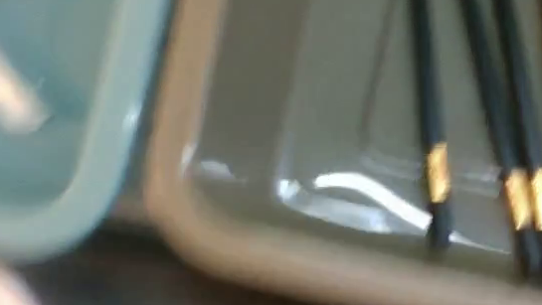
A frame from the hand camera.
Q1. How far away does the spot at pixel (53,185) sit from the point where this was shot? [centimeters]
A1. I'd estimate 37.0 centimeters.

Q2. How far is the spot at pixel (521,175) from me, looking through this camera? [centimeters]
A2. It's 35.9 centimeters away.

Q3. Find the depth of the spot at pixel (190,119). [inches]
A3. Estimated at 11.2 inches.

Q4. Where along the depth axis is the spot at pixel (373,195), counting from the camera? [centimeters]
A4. Approximately 36.4 centimeters.

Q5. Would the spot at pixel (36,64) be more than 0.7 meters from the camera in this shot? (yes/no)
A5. no

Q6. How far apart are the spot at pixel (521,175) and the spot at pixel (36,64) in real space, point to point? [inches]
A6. Roughly 8.0 inches.

